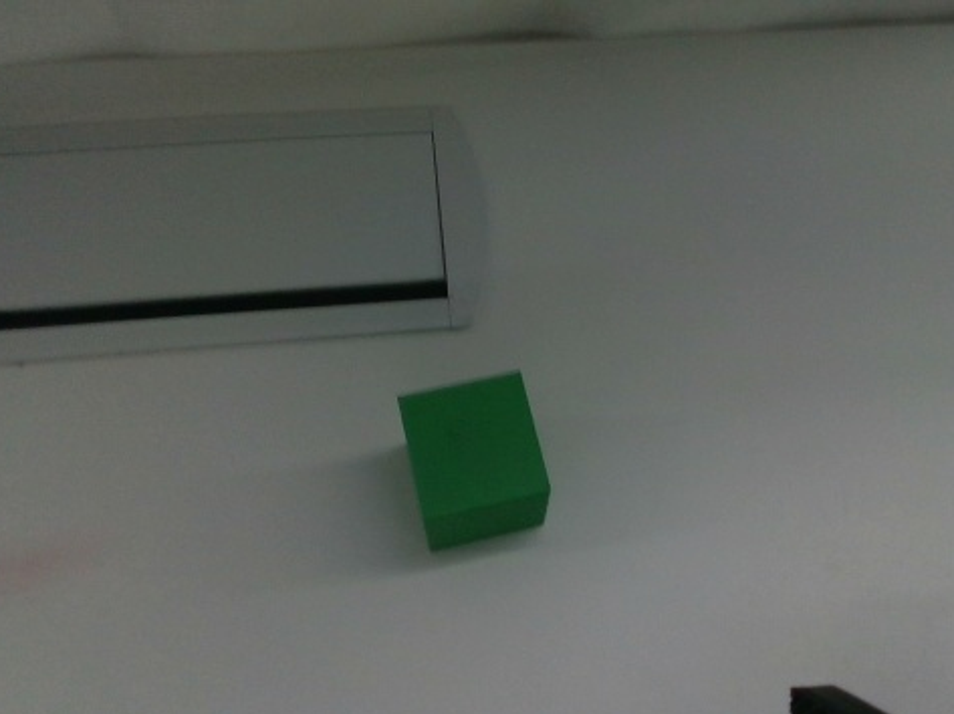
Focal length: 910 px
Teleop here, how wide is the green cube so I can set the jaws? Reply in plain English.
4.3 cm

